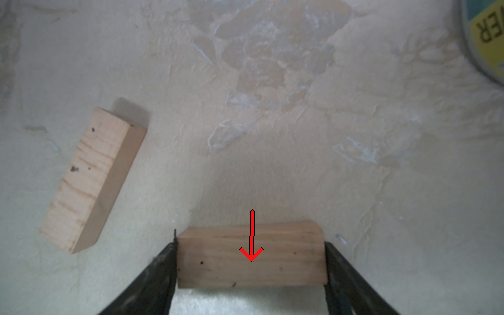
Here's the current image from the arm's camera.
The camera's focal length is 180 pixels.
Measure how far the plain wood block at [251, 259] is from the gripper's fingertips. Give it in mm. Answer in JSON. {"estimate_mm": 8}
